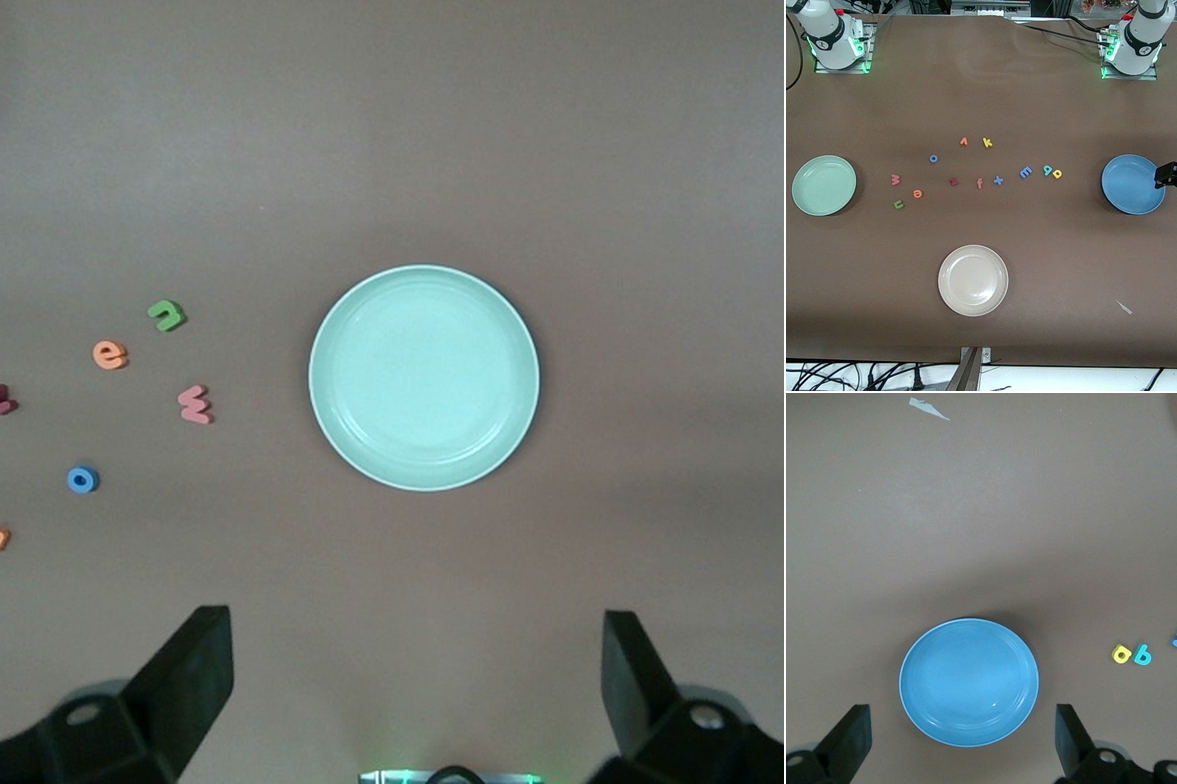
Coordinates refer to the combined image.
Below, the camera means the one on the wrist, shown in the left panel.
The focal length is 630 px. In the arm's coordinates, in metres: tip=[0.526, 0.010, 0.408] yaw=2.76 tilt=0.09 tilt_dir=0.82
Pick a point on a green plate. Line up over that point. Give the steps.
Green plate: at (423, 376)
Where the gripper would land: (462, 371)
Offset right in the image ≈ -0.034 m
Offset up in the image ≈ -0.005 m
Image right, in the arm's axes = (cos(yaw), sin(yaw)) = (cos(2.76), sin(2.76)) = (-0.928, 0.372)
Image up, in the arm's axes = (-sin(yaw), cos(yaw)) = (-0.372, -0.928)
Move = offset right · image right + offset up · image up = -0.034 · (-0.928, 0.372) + (-0.005) · (-0.372, -0.928) = (0.033, -0.008) m
New position = tip + move = (0.526, 0.010) + (0.033, -0.008) = (0.559, 0.002) m
Distance to move = √(0.033² + (-0.008)²) = 0.034 m
Lined up already (within 0.02 m)? 0.034 ≥ 0.02, so no
